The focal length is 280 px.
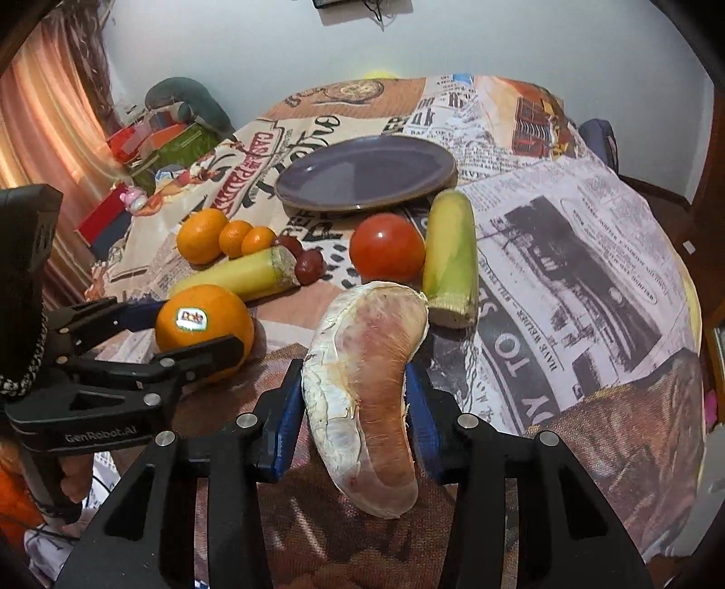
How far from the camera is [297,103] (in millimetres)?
486

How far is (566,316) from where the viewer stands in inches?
5.58

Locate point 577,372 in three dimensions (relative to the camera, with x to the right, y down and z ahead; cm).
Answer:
(13.1, 4.2, 12.1)

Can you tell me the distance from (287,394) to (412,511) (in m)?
0.077

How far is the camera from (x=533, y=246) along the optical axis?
18.3 cm

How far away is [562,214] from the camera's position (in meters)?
0.194

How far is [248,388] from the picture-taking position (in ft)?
0.510

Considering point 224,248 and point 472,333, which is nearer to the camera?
point 472,333

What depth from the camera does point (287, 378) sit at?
102mm

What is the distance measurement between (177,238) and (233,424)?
25.5 cm

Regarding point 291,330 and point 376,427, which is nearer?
point 376,427

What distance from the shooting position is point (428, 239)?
0.592 feet

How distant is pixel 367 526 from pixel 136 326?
18.3 centimetres

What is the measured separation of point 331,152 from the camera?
33.0 cm

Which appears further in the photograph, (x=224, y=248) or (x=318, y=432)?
(x=224, y=248)

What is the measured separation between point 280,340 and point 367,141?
0.289 metres

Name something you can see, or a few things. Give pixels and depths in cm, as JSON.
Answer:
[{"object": "newsprint-pattern tablecloth", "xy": [567, 254], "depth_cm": 17.1}, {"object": "tomato", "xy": [388, 255], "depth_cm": 16.5}]

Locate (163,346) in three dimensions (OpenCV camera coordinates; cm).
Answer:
(-11.5, 2.8, 13.9)
